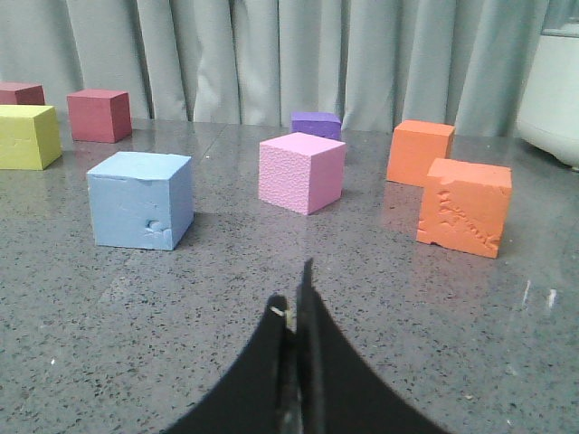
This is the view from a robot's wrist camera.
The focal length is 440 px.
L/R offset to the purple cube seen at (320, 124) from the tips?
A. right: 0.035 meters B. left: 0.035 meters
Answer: A. right: 0.035 meters
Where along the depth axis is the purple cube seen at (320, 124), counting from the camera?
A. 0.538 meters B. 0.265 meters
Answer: A. 0.538 meters
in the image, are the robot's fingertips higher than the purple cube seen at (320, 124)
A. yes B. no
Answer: B. no
